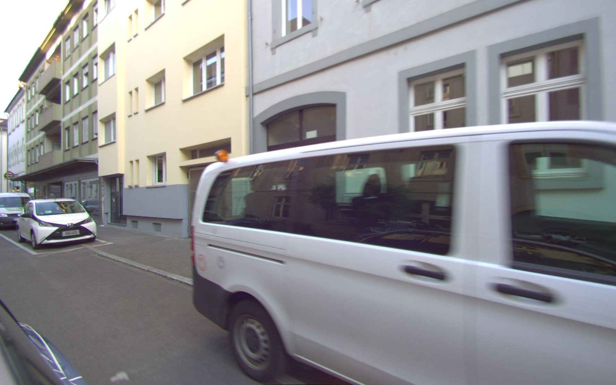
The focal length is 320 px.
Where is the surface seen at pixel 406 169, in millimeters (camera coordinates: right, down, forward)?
(599, -124, 1856)

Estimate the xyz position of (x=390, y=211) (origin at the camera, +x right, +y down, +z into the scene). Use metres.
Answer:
(0.51, 0.11, 1.85)

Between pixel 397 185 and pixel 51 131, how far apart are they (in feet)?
95.3

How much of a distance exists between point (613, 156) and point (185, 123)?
34.5ft

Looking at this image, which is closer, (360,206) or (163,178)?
(360,206)

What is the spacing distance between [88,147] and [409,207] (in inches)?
791

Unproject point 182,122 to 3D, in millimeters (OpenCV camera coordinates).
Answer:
(-3950, -2182, 10478)

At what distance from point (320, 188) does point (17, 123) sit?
44.1m

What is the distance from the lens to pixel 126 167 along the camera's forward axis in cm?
1365

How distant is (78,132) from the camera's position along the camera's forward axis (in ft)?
63.2

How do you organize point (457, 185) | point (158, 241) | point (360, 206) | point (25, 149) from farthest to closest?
point (25, 149) > point (158, 241) > point (360, 206) > point (457, 185)

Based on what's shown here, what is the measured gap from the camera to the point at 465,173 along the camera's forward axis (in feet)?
5.36

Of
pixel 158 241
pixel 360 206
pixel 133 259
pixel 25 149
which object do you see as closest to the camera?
pixel 360 206

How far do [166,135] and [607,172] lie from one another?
38.5ft

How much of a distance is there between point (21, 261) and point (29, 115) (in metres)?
29.7

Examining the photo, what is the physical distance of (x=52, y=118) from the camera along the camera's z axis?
2141 centimetres

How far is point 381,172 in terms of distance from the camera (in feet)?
6.22

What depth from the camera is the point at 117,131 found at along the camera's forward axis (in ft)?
45.0

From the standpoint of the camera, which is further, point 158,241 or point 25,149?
point 25,149

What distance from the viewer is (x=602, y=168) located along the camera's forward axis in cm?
127

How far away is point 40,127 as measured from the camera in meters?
23.8

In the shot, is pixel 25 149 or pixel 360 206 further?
pixel 25 149

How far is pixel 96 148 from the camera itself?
16.6m
